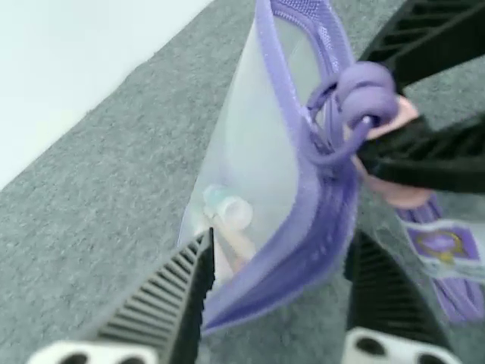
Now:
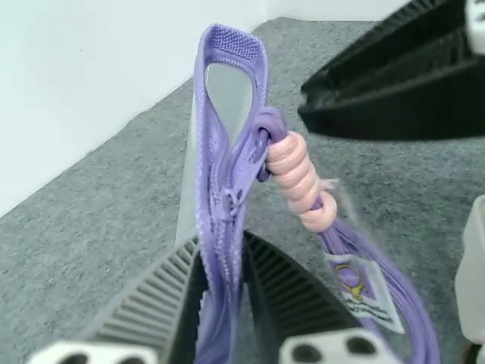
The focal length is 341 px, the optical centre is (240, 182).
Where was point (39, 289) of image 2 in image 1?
[51, 261]
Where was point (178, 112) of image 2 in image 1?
[179, 63]
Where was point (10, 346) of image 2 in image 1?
[29, 321]
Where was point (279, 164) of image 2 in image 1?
moved
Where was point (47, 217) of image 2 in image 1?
[52, 184]
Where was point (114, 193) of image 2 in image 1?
[118, 158]
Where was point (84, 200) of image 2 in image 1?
[88, 166]
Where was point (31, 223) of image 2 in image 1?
[37, 191]
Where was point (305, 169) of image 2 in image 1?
moved
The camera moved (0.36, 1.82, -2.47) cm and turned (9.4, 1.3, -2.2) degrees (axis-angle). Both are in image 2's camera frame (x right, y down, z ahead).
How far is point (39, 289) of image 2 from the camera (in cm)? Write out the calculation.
Same point in image 1: (51, 261)
Lens distortion: small
Corrected for the turn = (51, 261) rotated by (-9.4, -1.3, 2.2) degrees = (26, 316)
Parallax in y = 316 − 289 = 27 px
Pixels from centre = 316 − 182 = 134 px
Depth = (focal length × move down − pixels from centre × move ahead) / parallax = (341 × 1.82 − 134 × (-2.47)) / 27 = (620.62 − (-330.98)) / 27 = 951.6 / 27 = 35.2 cm
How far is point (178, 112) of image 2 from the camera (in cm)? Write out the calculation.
Same point in image 1: (179, 63)
Lens distortion: small
Corrected for the turn = (179, 63) rotated by (-9.4, -1.3, 2.2) degrees = (177, 120)
Parallax in y = 120 − 112 = 8 px, too small to triangulate
Depth ≈ 55.8 cm
